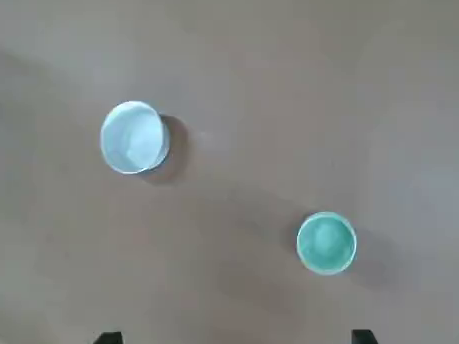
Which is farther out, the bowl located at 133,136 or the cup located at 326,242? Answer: The bowl sits farther back.
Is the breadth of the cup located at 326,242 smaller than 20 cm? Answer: yep
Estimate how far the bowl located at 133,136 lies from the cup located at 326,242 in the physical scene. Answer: ~14.8 in
